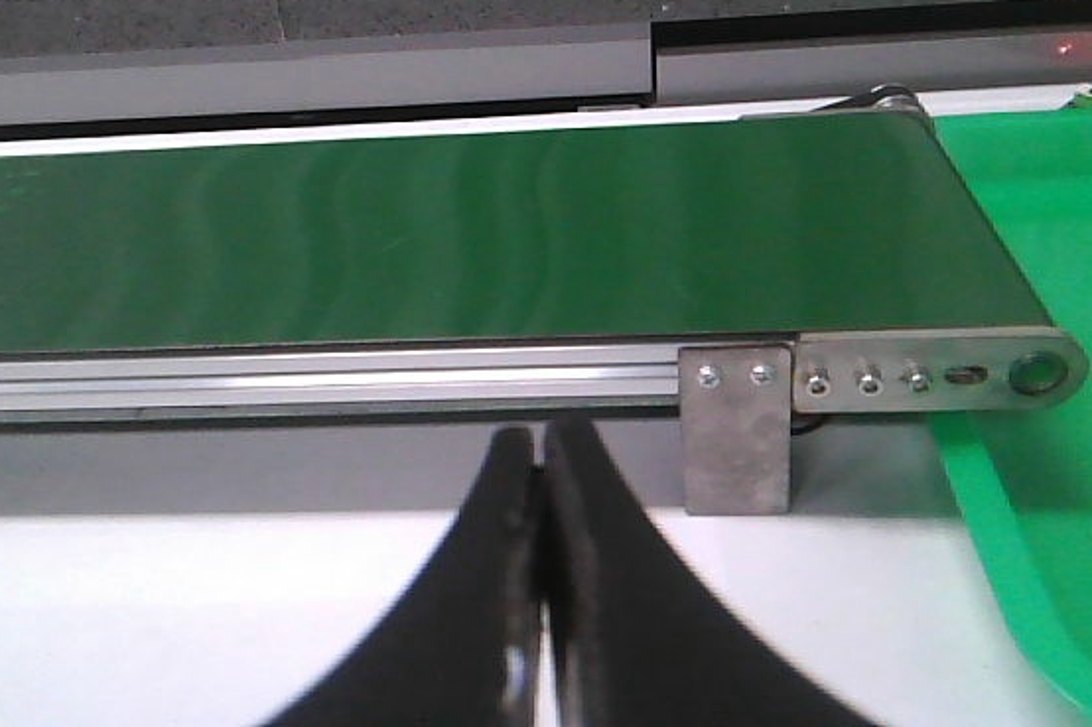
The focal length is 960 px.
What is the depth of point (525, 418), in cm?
36.2
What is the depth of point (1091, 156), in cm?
45.9
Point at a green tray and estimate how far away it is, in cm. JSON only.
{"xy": [1073, 373], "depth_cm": 27.3}
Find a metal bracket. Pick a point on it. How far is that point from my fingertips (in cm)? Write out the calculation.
Where the fingertips would meet: at (553, 496), depth ≈ 11.7 cm
Metal bracket: at (738, 428), depth ≈ 29.7 cm
Forward = object depth - fingertip depth = 29.7 - 11.7 = 18.0 cm
Right of the fingertips ≈ 5.8 cm
Down from the fingertips ≈ 2.8 cm
Straight-line distance = √(forward² + right² + down²) = √(18.0² + 5.8² + 2.8²) = 19.1 cm
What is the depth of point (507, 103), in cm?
59.9
